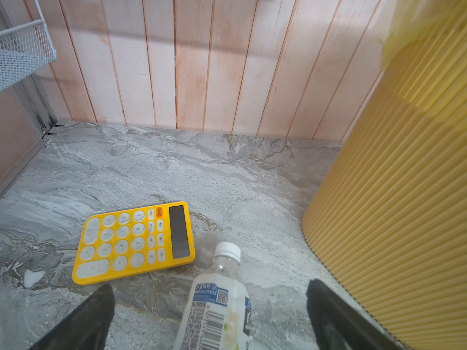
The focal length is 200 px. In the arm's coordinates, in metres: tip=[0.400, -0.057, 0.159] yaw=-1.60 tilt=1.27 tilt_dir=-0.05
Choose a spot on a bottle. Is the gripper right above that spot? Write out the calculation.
Bottle: pixel (215, 327)
Going straight down, the gripper lands at: (201, 330)
Gap right in the image ≈ 0.011 m
Gap up in the image ≈ 0.002 m
Image right, in the arm's axes = (cos(yaw), sin(yaw)) = (cos(-1.60), sin(-1.60)) = (-0.029, -1.000)
Image up, in the arm's axes = (-sin(yaw), cos(yaw)) = (1.000, -0.029)
Move = gap right · image right + gap up · image up = 0.011 · (-0.029, -1.000) + 0.002 · (1.000, -0.029) = (0.002, -0.011) m
Goal = tip + move = (0.400, -0.057) + (0.002, -0.011) = (0.402, -0.068) m
Length of the move = √(0.002² + (-0.011)²) = 0.011 m
Lined up (within 0.02 m)? 0.011 < 0.02, so yes
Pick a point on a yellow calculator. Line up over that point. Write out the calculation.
Yellow calculator: pixel (141, 239)
Going straight down, the gripper lands at: (201, 330)
Gap right in the image ≈ -0.077 m
Gap up in the image ≈ 0.094 m
Image right, in the arm's axes = (cos(yaw), sin(yaw)) = (cos(-1.60), sin(-1.60)) = (-0.029, -1.000)
Image up, in the arm's axes = (-sin(yaw), cos(yaw)) = (1.000, -0.029)
Move = gap right · image right + gap up · image up = -0.077 · (-0.029, -1.000) + 0.094 · (1.000, -0.029) = (0.096, 0.074) m
Goal = tip + move = (0.400, -0.057) + (0.096, 0.074) = (0.496, 0.017) m
Length of the move = √(0.096² + 0.074²) = 0.121 m
Lined up to begin with (within 0.02 m)? 0.121 ≥ 0.02, so no
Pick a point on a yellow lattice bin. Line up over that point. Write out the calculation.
Yellow lattice bin: pixel (400, 220)
Going straight down, the gripper lands at: (201, 330)
Gap right in the image ≈ 0.162 m
Gap up in the image ≈ 0.064 m
Image right, in the arm's axes = (cos(yaw), sin(yaw)) = (cos(-1.60), sin(-1.60)) = (-0.029, -1.000)
Image up, in the arm's axes = (-sin(yaw), cos(yaw)) = (1.000, -0.029)
Move = gap right · image right + gap up · image up = 0.162 · (-0.029, -1.000) + 0.064 · (1.000, -0.029) = (0.059, -0.164) m
Goal = tip + move = (0.400, -0.057) + (0.059, -0.164) = (0.459, -0.221) m
Length of the move = √(0.059² + (-0.164)²) = 0.174 m
Lined up to begin with (within 0.02 m)? 0.174 ≥ 0.02, so no
